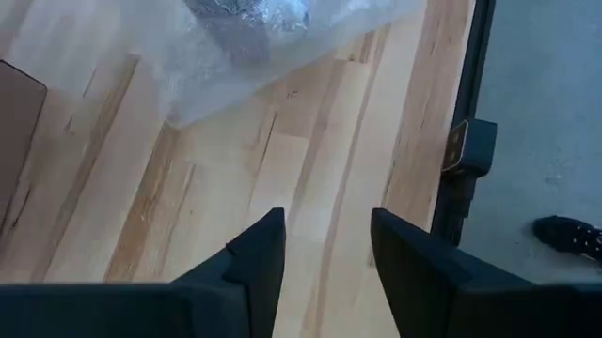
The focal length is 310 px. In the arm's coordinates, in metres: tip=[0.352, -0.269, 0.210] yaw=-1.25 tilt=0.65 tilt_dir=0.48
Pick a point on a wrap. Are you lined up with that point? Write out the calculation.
Wrap: pixel (255, 47)
Going straight down, the gripper lands at: (339, 248)
Error right in the image ≈ -0.093 m
Error up in the image ≈ 0.237 m
Image right, in the arm's axes = (cos(yaw), sin(yaw)) = (cos(-1.25), sin(-1.25)) = (0.315, -0.949)
Image up, in the arm's axes = (-sin(yaw), cos(yaw)) = (0.949, 0.315)
Move = error right × image right + error up × image up = -0.093 × (0.315, -0.949) + 0.237 × (0.949, 0.315) = (0.196, 0.163) m
New position = tip + move = (0.352, -0.269) + (0.196, 0.163) = (0.548, -0.106) m
Distance to move = √(0.196² + 0.163²) = 0.255 m
Lined up (within 0.02 m)? 0.255 ≥ 0.02, so no
